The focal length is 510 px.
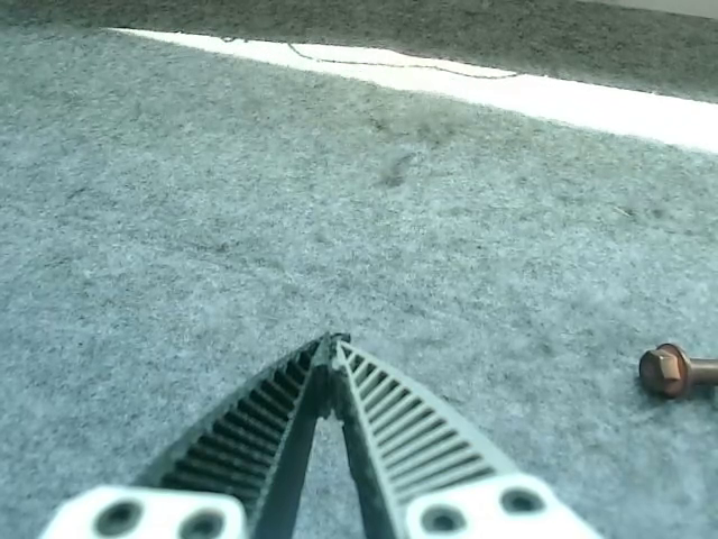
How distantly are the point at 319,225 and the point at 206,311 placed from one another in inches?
2.70

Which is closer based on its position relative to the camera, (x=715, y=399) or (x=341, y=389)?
(x=341, y=389)

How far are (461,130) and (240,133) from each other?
128mm

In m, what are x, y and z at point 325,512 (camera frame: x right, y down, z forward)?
(-0.011, 0.083, 0.174)

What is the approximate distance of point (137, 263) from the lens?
239 mm

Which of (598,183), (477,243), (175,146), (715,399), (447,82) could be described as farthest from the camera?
(447,82)

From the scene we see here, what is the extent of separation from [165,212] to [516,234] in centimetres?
17.6

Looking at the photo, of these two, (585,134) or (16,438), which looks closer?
(16,438)

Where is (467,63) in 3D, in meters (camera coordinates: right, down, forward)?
(0.071, -0.135, 0.335)

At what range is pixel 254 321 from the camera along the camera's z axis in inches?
8.63

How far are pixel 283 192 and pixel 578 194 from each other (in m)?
0.153

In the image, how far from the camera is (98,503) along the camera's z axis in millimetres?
70

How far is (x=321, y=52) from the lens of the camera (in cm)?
34.5

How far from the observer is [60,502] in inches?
6.97

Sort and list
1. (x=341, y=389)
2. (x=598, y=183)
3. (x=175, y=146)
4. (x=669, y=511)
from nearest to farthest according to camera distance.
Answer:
1. (x=341, y=389)
2. (x=669, y=511)
3. (x=598, y=183)
4. (x=175, y=146)

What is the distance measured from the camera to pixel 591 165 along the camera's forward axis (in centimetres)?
27.7

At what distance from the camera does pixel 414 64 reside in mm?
336

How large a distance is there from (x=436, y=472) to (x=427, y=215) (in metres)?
0.184

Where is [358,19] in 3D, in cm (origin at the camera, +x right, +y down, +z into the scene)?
(-0.1, -18.1, 37.1)

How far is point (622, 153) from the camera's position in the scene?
0.282 m

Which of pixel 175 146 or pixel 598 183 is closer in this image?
pixel 598 183

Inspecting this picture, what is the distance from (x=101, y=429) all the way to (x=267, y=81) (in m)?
0.229

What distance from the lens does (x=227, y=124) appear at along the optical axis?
0.300 m
